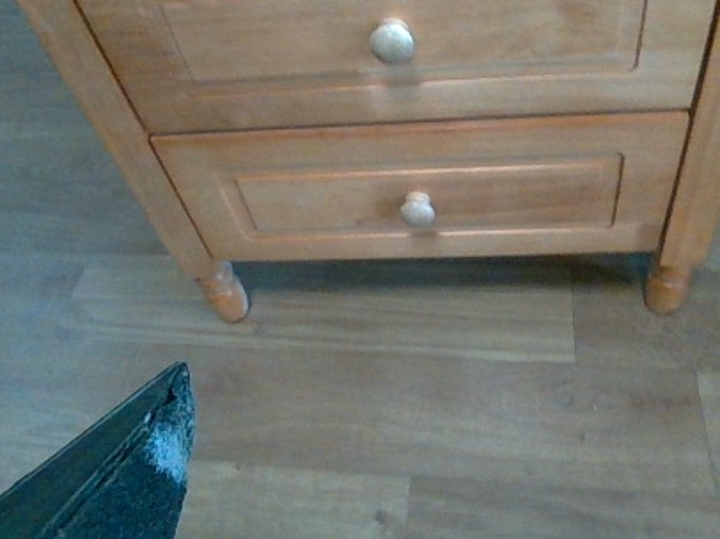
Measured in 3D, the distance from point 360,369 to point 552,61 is 34.8 cm.
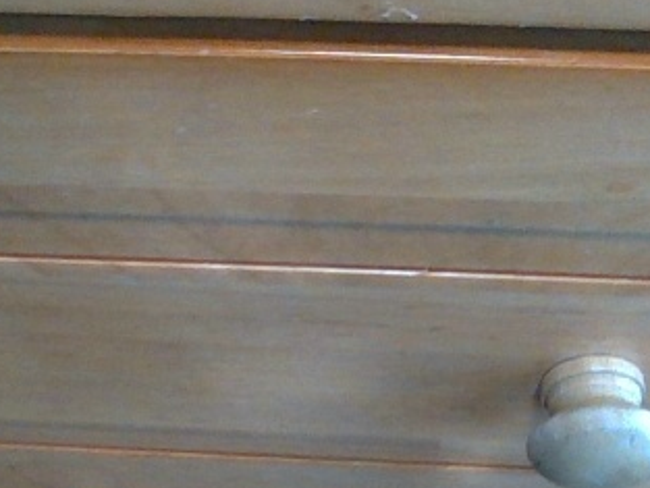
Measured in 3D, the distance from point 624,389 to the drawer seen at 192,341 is 7.6 cm.
